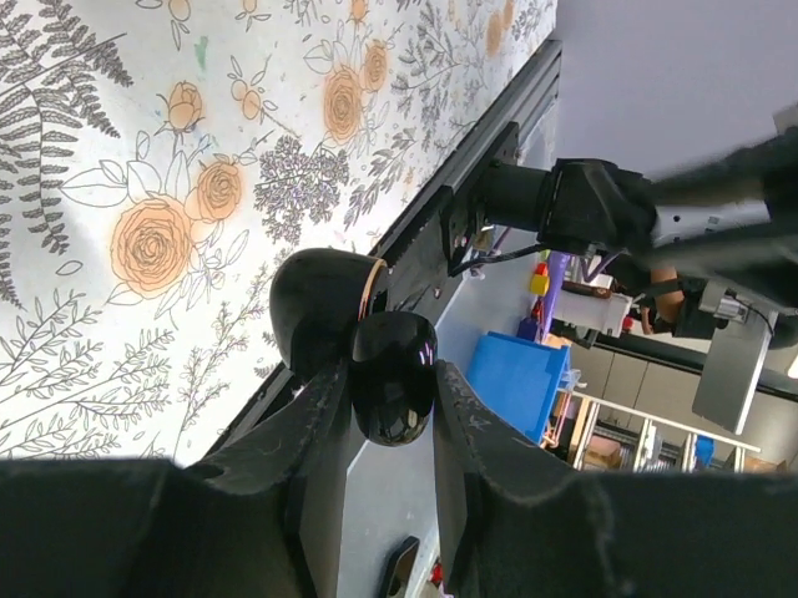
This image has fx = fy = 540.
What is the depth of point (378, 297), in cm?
14.1
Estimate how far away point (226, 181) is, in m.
0.243
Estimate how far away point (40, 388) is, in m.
0.188
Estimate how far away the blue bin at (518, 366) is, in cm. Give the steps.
Actual size ≈ 11.3 cm
Edge pixels: (470, 365), (555, 396)
Size in pixels = √((555 − 470)² + (396 − 365)²) = 90 px
Depth = focal length × actual size / size in pixels = 540 × 11.3 / 90 = 67.8 cm
